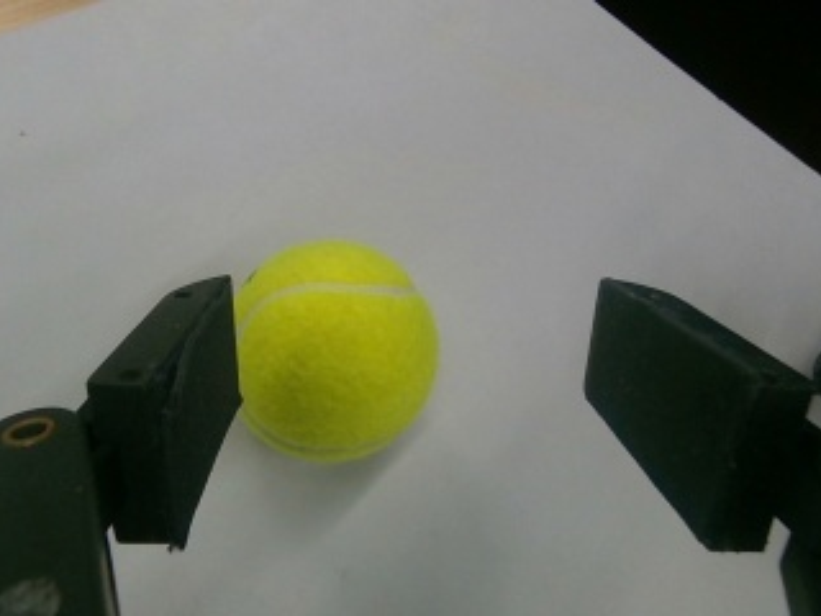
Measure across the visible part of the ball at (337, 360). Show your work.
True size ≈ 6.2 cm
Endpoints: (337, 242), (337, 460)
Apparent size = 460 - 242 = 218 px
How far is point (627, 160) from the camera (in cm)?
31.5
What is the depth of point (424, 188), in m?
0.26
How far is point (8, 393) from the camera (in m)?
0.17
